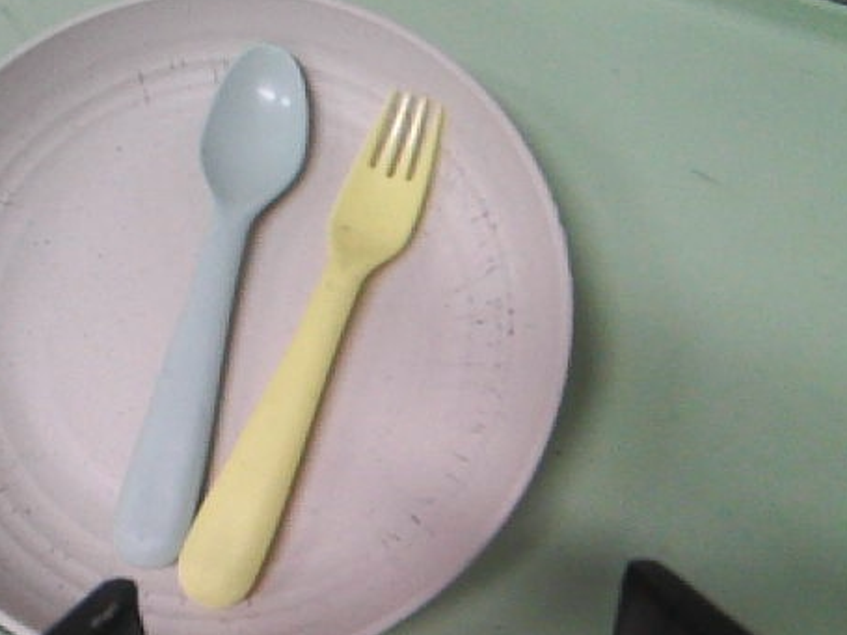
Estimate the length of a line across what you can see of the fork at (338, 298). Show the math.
Physical size ≈ 16.2 cm
Edge pixels: (202, 604), (427, 99)
Size in pixels = √((427 − 202)² + (604 − 99)²) = 553 px
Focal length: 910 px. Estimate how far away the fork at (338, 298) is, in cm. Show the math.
Distance from the camera = focal length × physical size ÷ size in pixels = 910 × 16.2 ÷ 553 = 26.7 cm
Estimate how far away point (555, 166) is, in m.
0.289
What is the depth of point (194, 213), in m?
0.286
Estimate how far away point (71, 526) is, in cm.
26.3
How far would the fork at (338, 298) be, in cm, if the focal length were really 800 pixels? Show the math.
Distance from the camera = focal length × physical size ÷ size in pixels = 800 × 16.2 ÷ 553 = 23.4 cm
